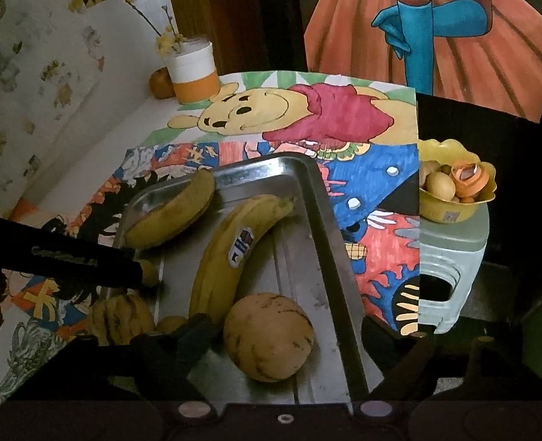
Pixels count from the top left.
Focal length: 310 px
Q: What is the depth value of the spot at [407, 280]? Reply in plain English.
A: It's about 21.2 centimeters away.
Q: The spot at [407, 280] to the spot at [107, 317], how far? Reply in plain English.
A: The distance is about 21.3 centimeters.
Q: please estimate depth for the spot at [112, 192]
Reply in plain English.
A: It's 35.6 centimeters away.
